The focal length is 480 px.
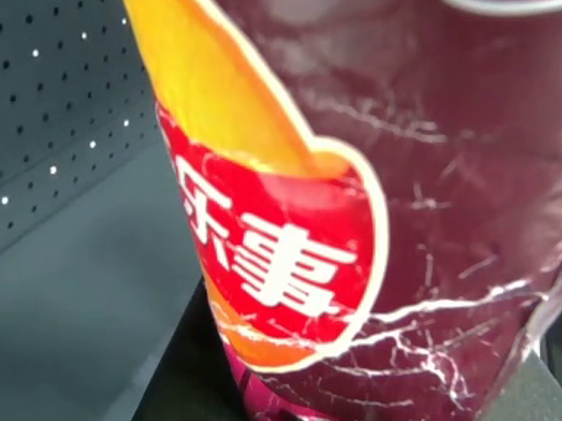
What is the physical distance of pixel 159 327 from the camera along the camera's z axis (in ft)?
1.104

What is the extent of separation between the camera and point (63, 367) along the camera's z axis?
0.296m

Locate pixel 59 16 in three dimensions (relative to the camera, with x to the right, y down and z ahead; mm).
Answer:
(-142, -124, 314)

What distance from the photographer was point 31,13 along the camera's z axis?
29.3 centimetres

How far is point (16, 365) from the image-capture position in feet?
0.944

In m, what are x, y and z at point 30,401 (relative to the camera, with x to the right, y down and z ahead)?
(-0.144, 0.110, 0.273)

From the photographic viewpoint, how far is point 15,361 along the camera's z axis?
0.290 metres

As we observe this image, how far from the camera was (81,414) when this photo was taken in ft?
0.902

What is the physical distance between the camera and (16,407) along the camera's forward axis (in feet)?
0.882

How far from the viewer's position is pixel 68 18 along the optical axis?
0.320 metres

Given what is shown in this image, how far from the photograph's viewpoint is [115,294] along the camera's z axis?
34.9cm

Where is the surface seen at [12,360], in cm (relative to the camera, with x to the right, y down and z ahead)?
(-16.3, 9.1, 29.0)
